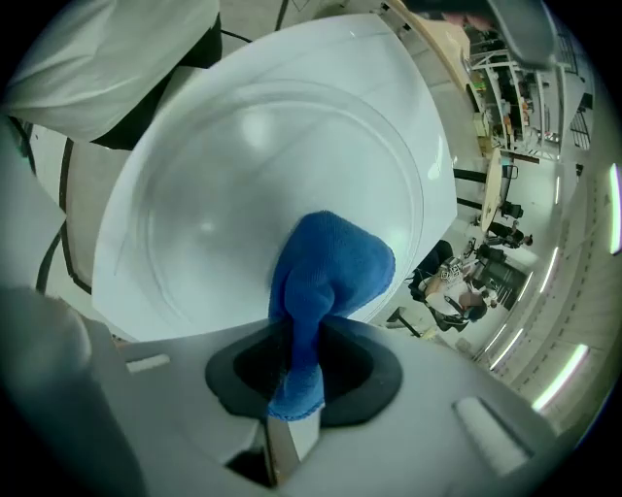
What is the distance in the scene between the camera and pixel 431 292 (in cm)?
119.8

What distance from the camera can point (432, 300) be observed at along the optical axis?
1.185 metres

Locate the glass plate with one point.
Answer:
(224, 184)

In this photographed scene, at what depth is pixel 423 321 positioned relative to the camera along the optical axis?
11.053 feet

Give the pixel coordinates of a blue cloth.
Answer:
(328, 276)
